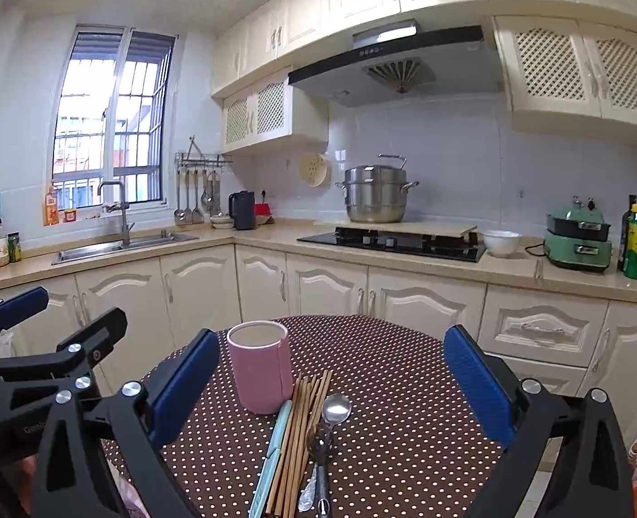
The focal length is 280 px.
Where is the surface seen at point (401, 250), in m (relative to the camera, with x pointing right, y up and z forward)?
(0.306, 0.032, 1.001)

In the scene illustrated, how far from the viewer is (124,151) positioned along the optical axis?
1.452 metres

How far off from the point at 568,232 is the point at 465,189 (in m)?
0.652

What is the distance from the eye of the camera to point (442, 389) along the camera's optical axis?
36.2 centimetres

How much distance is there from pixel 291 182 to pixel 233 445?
73.27 inches

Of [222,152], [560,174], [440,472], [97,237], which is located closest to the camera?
[440,472]

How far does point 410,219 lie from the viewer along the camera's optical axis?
131.0cm

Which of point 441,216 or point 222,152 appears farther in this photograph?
point 222,152

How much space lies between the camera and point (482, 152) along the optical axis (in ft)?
3.628

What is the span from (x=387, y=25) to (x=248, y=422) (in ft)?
4.638

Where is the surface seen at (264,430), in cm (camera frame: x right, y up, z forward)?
(-7.2, -22.0, 30.6)

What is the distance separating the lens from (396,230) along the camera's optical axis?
1.050 metres

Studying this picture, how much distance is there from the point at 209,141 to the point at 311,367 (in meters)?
1.895

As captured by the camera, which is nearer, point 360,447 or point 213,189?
point 360,447

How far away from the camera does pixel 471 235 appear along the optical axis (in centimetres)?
101.5

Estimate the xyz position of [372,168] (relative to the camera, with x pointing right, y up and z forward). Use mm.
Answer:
(231, 389, 1149)

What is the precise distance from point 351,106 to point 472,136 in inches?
28.85

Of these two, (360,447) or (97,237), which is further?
(97,237)

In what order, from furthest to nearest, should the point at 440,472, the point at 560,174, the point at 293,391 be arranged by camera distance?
the point at 560,174
the point at 293,391
the point at 440,472

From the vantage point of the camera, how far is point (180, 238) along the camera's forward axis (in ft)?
4.665

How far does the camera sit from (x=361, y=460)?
0.254m

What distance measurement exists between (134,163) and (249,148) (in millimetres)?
843

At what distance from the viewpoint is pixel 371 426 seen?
0.307 m
